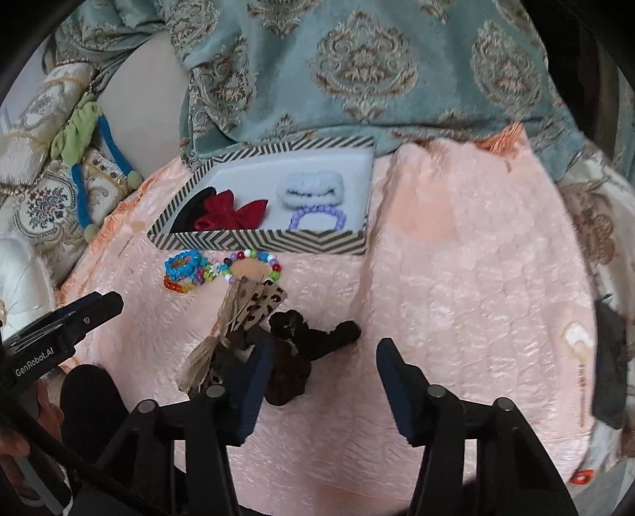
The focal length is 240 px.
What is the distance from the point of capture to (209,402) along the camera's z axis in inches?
2.60

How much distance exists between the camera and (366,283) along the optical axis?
7.95 inches

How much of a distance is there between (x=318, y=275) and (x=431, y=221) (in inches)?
5.72

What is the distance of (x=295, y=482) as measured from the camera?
0.435ft

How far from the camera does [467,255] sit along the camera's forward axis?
0.711 ft

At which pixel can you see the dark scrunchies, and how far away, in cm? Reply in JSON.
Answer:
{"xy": [301, 357], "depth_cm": 16.6}

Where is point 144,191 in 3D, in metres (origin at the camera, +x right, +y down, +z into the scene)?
(-0.523, -0.269, 0.554)

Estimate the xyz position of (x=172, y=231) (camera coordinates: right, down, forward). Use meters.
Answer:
(-0.209, -0.072, 0.298)

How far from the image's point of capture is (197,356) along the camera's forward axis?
0.17 m

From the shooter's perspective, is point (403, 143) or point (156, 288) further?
point (403, 143)

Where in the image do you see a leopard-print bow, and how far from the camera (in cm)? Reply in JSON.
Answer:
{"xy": [254, 309], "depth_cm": 21.3}

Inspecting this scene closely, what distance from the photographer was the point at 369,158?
0.35m

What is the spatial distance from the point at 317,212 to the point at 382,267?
0.440 ft

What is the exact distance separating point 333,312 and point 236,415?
0.498ft

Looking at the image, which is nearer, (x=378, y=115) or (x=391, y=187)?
(x=391, y=187)

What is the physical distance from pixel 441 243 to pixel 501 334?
0.371ft

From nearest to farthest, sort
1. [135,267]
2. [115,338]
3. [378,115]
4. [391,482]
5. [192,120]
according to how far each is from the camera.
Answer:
[391,482] → [115,338] → [135,267] → [378,115] → [192,120]

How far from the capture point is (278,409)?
0.17 metres

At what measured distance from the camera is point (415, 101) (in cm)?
33.9
